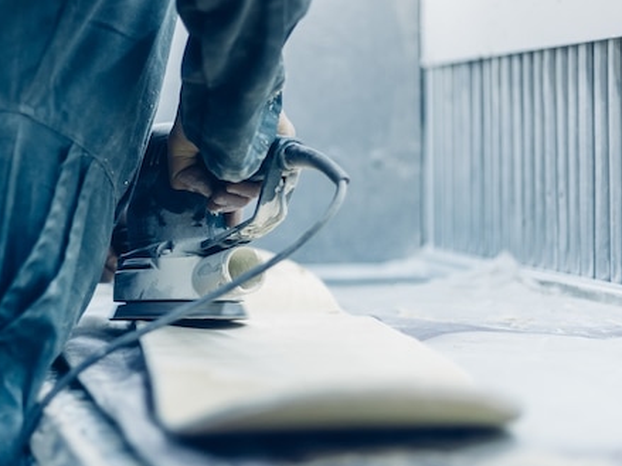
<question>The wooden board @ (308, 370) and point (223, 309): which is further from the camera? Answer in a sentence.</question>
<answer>In terms of distance to the camera, between the wooden board @ (308, 370) and point (223, 309) the larger belongs to point (223, 309).</answer>
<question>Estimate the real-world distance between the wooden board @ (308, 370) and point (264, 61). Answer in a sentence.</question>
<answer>A string stretched from the wooden board @ (308, 370) to point (264, 61) would measure 29.6 centimetres.</answer>
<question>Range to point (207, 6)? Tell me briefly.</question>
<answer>The distance between the lens and point (207, 6) is 143.1 centimetres.</answer>
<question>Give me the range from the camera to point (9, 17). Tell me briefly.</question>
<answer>The camera sees point (9, 17) at a depth of 147.7 centimetres.</answer>
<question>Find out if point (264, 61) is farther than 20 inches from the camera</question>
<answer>Yes</answer>
